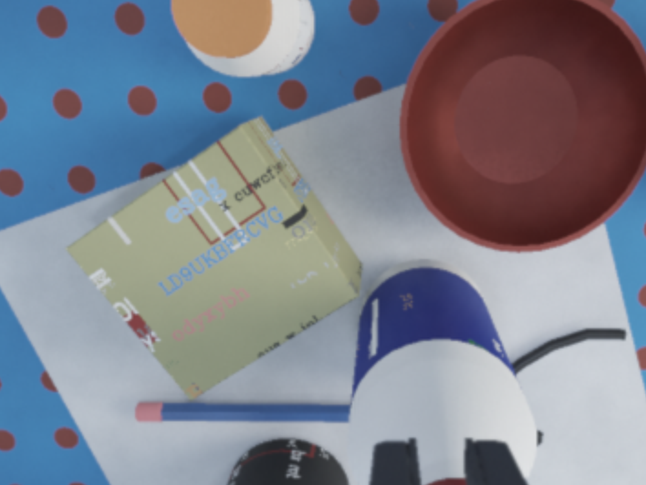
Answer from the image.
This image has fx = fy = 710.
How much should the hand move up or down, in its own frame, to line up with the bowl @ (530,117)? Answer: That's 3.0 centimetres up, gripper frame.
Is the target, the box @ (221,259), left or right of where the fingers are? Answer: Left, as far as I can tell.
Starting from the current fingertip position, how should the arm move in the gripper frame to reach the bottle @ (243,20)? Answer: It's 5.0 centimetres left, 6.7 centimetres up and 15.0 centimetres forward.
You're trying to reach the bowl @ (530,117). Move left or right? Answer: From what I can see, right.
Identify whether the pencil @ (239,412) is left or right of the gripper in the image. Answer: Going by the photo, left.
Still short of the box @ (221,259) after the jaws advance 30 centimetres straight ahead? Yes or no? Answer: no
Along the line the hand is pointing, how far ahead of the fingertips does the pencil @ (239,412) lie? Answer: About 23.0 centimetres.
